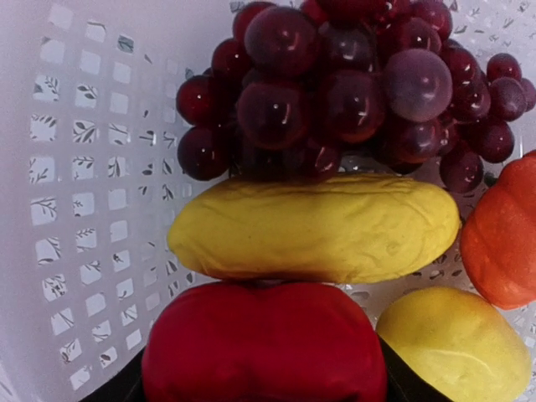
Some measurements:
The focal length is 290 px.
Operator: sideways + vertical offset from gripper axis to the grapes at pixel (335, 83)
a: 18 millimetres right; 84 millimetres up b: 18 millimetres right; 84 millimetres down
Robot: a
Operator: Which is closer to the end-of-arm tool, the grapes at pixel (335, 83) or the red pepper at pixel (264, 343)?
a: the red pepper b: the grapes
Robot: a
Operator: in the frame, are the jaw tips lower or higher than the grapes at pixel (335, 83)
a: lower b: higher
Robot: a
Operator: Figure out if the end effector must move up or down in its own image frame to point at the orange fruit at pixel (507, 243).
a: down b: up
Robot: b
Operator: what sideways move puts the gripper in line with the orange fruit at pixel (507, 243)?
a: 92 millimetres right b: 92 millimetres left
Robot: a
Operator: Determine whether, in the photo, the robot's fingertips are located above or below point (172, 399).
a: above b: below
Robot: a
